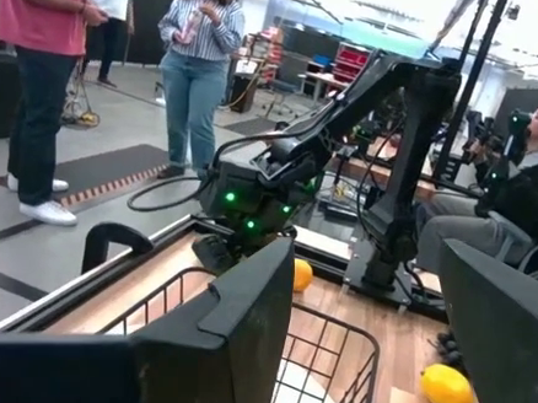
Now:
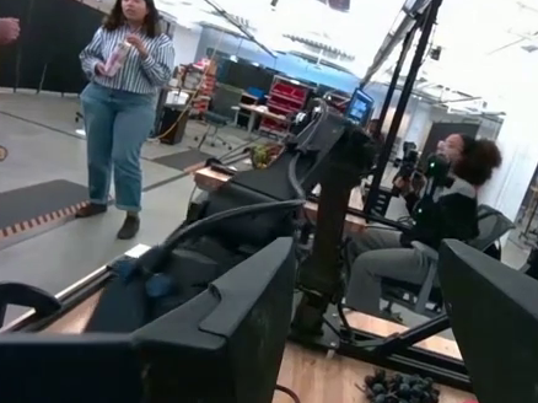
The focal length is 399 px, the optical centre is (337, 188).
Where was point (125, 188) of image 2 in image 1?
[200, 152]
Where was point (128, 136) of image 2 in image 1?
[202, 103]
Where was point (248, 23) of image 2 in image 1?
out of view
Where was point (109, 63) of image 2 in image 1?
[185, 31]
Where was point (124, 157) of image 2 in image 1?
[199, 123]
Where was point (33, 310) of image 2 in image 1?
[130, 248]
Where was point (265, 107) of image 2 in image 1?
[331, 75]
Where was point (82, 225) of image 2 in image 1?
[164, 186]
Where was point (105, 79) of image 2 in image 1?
[181, 47]
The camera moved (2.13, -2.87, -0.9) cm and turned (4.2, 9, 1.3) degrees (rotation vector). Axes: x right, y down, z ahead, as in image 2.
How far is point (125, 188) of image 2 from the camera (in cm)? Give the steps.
Same point in image 1: (200, 152)
Lens distortion: small
Without the rotation = (200, 152) rotated by (-4.2, -9, -1.3) degrees = (125, 184)
Shift in y = 184 - 188 = -4 px, too small to triangulate
Estimated depth ≈ 285.7 cm
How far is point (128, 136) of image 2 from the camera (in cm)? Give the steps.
Same point in image 1: (202, 103)
Lens distortion: small
Without the rotation = (202, 103) rotated by (-4.2, -9, -1.3) degrees = (128, 132)
Shift in y = 132 - 136 = -4 px, too small to triangulate
Estimated depth ≈ 273.9 cm
